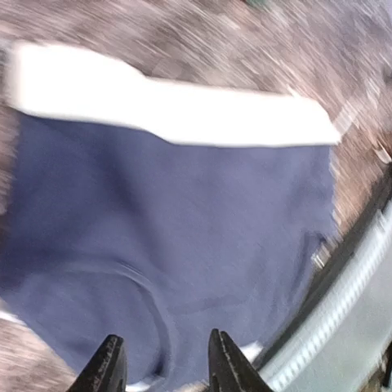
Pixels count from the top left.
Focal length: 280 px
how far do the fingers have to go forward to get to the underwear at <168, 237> That'd be 9.0cm.
